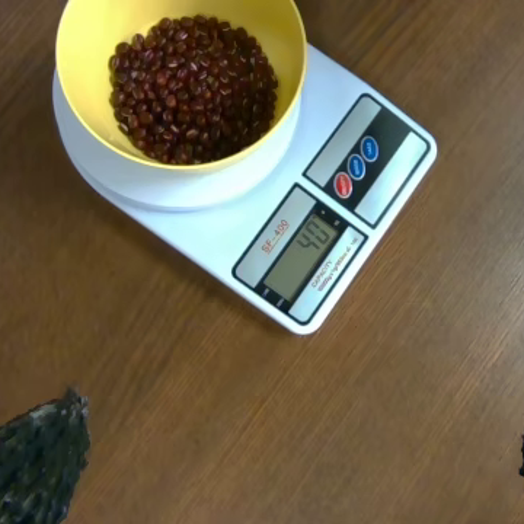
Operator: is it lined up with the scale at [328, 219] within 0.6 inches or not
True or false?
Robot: False
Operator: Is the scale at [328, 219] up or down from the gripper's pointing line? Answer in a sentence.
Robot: To aim directly at the scale at [328, 219], the end effector must shift, in its own frame, down.
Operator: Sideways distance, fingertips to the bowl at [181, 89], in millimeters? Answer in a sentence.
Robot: To line the gripper up with the bowl at [181, 89], it needs to move 72 millimeters left.
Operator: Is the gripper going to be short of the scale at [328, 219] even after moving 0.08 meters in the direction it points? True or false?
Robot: True
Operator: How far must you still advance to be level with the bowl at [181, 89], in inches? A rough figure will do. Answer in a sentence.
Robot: Counting only the direction the gripper points, the bowl at [181, 89] is ahead of the jaw tips by 8 inches.
